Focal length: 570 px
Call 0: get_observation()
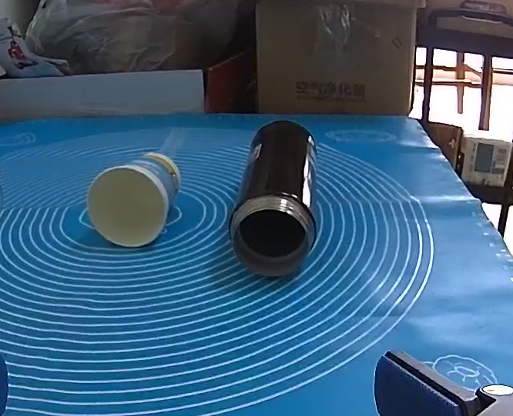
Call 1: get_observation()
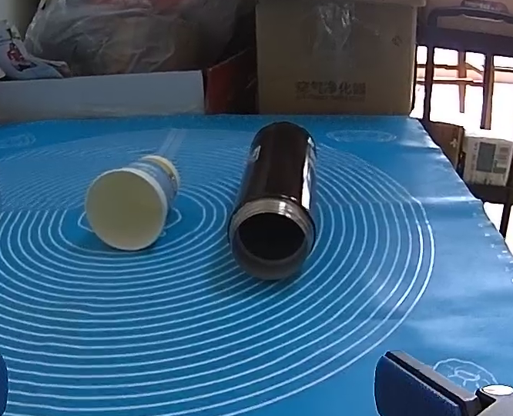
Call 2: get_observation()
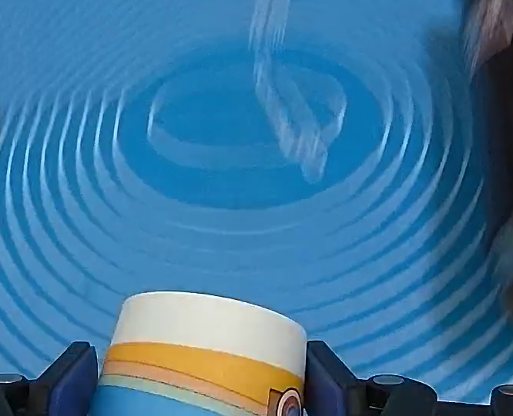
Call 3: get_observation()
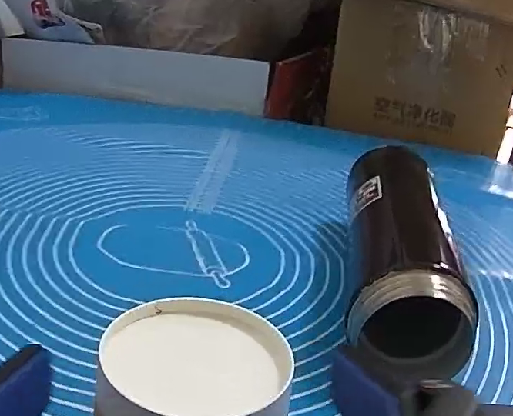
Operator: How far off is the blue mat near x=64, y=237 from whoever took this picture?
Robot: 36.2 centimeters
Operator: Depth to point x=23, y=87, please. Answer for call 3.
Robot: 71.5 centimeters
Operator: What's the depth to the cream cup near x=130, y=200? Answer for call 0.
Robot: 46.3 centimeters
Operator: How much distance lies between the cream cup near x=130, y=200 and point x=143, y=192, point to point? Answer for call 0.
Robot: 1.3 centimeters
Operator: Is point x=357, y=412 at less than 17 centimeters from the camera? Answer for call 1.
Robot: no
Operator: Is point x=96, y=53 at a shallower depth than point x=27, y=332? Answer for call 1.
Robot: no
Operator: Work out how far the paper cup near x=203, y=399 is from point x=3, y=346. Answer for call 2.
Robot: 14.7 centimeters
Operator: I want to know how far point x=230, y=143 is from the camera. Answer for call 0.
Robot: 72.3 centimeters
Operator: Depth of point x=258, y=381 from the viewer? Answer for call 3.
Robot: 13.8 centimeters
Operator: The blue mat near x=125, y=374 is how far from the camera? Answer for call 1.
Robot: 33.1 centimeters
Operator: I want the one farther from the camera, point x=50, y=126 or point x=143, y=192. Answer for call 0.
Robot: point x=50, y=126
